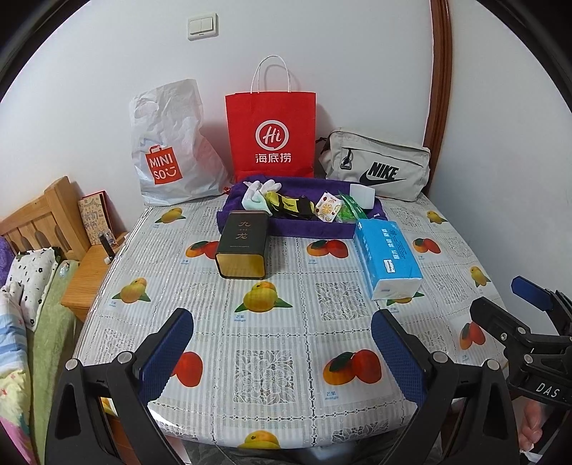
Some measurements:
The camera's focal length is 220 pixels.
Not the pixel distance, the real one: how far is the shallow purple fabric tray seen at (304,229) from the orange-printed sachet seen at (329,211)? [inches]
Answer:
Somewhere around 3 inches.
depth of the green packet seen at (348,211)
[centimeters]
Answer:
It's about 48 centimeters away.
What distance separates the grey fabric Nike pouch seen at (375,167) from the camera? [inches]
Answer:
22 inches or so.
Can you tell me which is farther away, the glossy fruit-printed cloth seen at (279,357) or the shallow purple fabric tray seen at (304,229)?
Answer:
Looks like the shallow purple fabric tray.
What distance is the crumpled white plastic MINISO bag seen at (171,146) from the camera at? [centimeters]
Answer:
Roughly 42 centimeters.
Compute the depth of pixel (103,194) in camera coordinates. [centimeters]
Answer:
Close to 65 centimeters.
